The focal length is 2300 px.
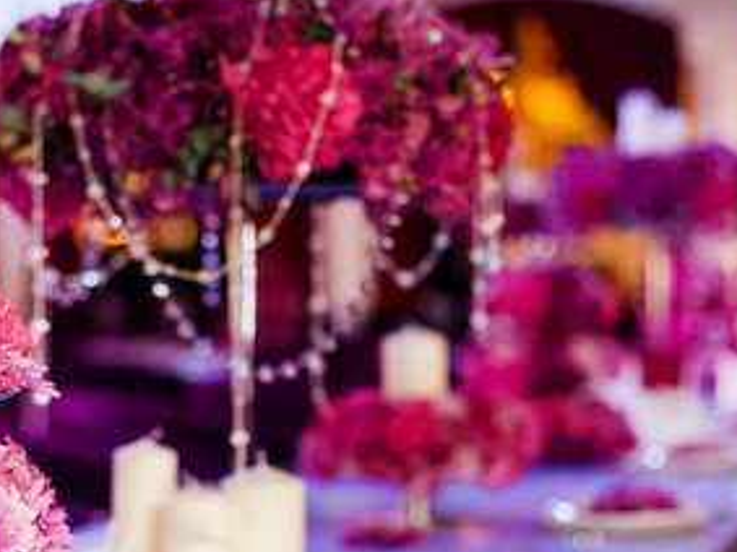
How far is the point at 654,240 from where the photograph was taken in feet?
21.5

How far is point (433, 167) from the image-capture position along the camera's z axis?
3.06 meters

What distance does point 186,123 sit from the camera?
2854 mm

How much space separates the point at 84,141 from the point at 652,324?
11.8ft

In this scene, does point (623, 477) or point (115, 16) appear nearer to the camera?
point (115, 16)

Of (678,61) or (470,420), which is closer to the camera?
(470,420)

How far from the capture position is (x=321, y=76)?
282 centimetres

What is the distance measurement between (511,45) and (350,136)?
10.1 meters

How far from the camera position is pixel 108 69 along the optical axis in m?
2.85

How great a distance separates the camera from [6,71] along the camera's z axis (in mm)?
2990

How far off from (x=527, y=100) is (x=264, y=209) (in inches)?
559

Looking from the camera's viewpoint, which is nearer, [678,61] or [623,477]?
[623,477]

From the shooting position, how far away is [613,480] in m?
4.82

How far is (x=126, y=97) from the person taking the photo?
287cm

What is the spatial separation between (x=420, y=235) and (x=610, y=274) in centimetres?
375

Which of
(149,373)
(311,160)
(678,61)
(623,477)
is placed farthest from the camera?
(678,61)

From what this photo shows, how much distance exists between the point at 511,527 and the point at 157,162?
1.27 m

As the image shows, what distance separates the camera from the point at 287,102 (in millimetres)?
2801

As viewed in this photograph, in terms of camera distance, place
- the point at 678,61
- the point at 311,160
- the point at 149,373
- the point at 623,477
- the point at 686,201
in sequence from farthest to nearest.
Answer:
the point at 678,61
the point at 149,373
the point at 686,201
the point at 623,477
the point at 311,160

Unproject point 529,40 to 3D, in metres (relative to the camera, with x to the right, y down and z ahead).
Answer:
(0.98, -1.43, 14.06)

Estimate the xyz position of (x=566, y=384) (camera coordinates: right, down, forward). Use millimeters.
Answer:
(450, 246, 5253)

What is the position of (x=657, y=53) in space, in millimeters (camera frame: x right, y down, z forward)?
(1583, -1220, 12750)

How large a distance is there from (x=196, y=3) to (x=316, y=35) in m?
0.15
